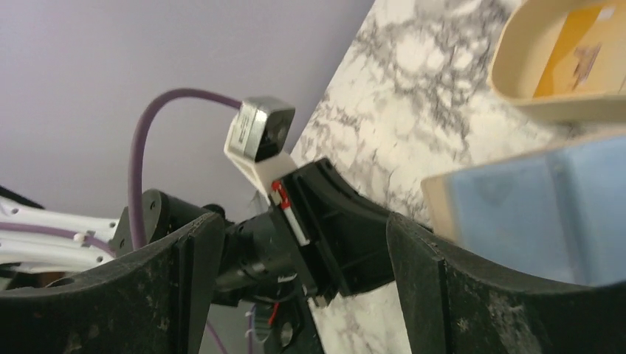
* **jaw tip to the blue card at (531, 206) distance:** 14.2 centimetres
